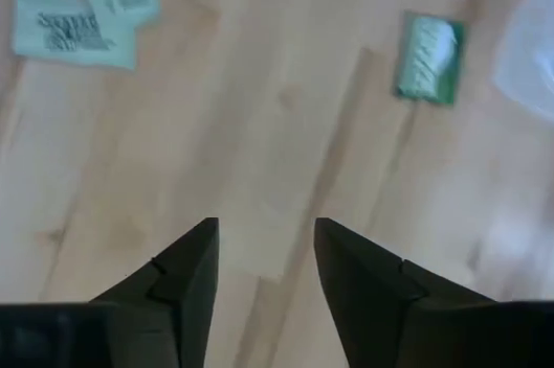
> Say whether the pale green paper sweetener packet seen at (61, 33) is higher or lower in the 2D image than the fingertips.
The pale green paper sweetener packet seen at (61, 33) is higher in the 2D image.
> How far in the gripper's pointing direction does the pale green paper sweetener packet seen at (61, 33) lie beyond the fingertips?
In the gripper's forward direction, the gap from the tips to the pale green paper sweetener packet seen at (61, 33) measures 10.5 centimetres.
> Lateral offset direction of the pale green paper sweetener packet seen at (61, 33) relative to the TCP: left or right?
To grasp the pale green paper sweetener packet seen at (61, 33), the jaws have to slide left.
